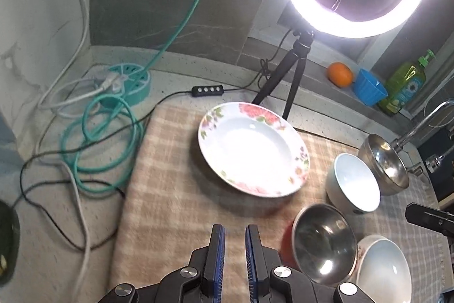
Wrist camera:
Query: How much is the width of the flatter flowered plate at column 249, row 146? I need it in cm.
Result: 17.7
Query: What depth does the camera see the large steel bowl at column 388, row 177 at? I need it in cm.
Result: 32.9
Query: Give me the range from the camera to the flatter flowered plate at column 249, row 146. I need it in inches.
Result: 13.6
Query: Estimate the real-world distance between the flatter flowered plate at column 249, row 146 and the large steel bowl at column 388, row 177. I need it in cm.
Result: 27.2
